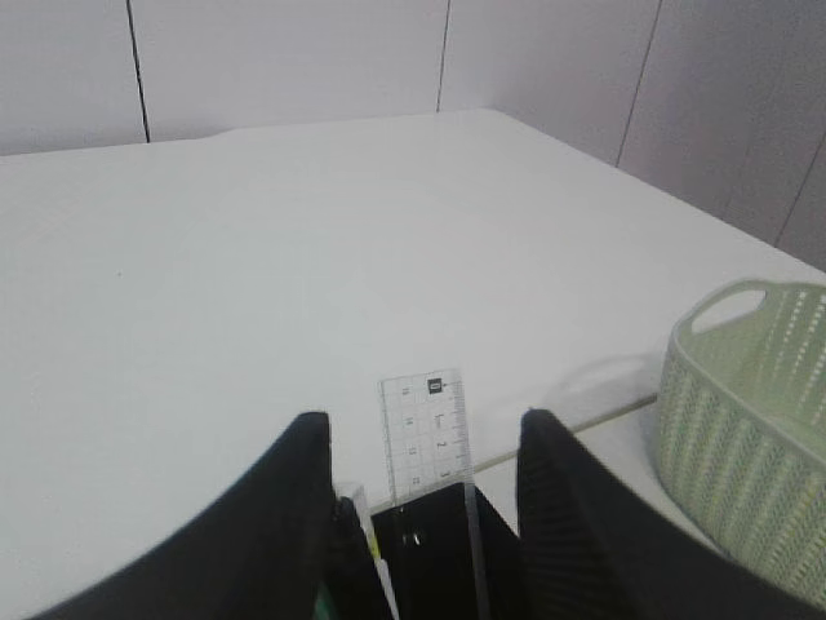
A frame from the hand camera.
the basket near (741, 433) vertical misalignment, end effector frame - 0.09 m down
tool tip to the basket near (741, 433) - 0.22 m
